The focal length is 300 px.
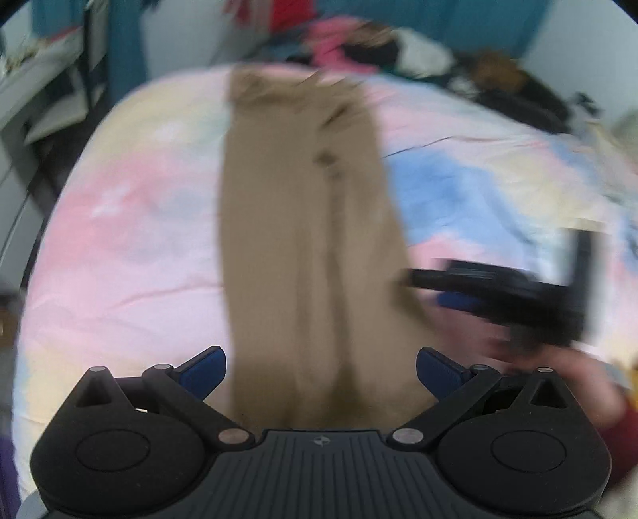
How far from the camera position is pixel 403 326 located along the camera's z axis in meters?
0.293

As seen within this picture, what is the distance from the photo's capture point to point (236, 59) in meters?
1.228

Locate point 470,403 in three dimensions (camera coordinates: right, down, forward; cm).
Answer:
(4.2, 3.5, 6.9)

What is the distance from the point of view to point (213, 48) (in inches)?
45.38

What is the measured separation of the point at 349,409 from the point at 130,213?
13.20 inches

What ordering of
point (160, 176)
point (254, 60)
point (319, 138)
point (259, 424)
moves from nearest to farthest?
point (259, 424), point (160, 176), point (319, 138), point (254, 60)

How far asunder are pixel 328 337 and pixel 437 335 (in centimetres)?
12.0

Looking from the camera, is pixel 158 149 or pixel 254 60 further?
pixel 254 60

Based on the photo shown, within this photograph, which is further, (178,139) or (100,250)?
(178,139)

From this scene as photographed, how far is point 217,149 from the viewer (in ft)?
1.264

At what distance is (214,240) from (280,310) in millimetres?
109

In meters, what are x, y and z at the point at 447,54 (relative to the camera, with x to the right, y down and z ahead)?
(0.557, -0.967, 0.925)

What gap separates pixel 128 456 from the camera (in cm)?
4.4

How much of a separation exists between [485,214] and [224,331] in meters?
0.429

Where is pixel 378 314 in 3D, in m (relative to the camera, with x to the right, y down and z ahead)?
(0.059, 0.038, 0.294)

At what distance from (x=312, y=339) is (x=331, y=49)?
128.7 cm

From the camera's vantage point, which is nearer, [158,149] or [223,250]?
[223,250]

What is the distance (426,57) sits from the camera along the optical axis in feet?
3.062

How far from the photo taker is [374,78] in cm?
59.0

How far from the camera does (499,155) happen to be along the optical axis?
0.554 m

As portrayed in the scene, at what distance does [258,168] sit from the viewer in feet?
1.180

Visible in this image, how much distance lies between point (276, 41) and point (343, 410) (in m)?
1.478

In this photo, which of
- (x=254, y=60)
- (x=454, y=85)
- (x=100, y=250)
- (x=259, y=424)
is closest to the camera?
(x=259, y=424)
